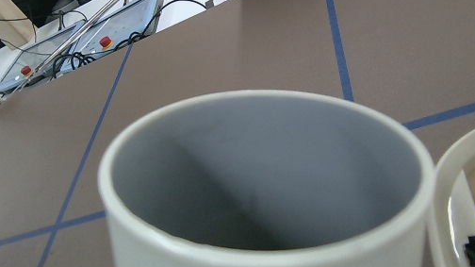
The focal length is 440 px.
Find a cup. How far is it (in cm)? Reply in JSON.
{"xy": [253, 258], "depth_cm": 9.2}
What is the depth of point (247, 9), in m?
0.725
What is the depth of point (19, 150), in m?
0.785
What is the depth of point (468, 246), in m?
0.183
